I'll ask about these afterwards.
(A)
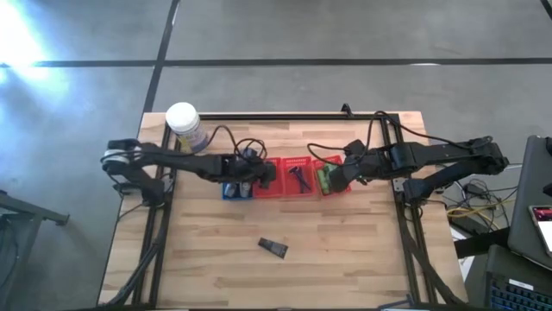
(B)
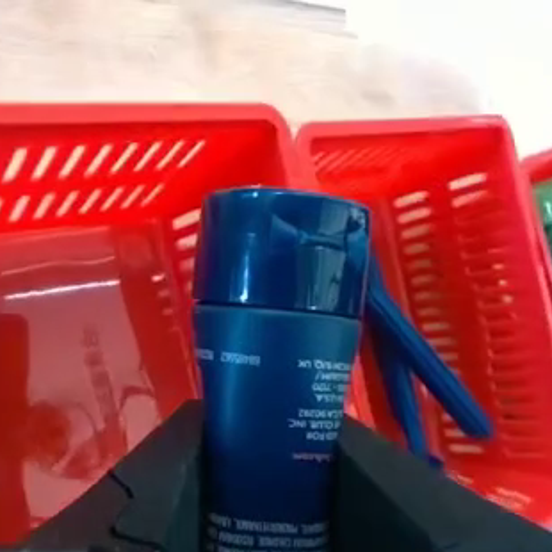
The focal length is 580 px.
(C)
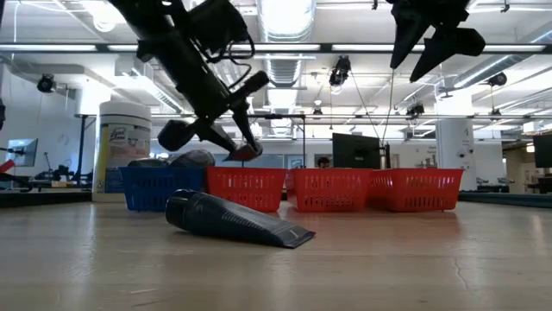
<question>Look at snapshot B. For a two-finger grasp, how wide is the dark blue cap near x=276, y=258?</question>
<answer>17 mm</answer>
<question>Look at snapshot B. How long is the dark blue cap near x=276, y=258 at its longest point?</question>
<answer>26 mm</answer>
